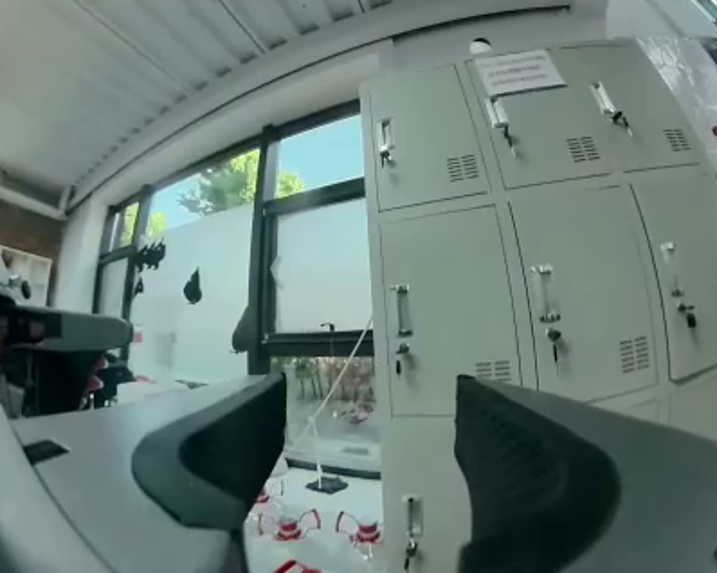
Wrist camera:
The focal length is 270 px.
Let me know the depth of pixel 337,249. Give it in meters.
1.50 m
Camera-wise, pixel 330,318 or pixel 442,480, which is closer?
pixel 442,480
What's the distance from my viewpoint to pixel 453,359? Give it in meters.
0.53 m
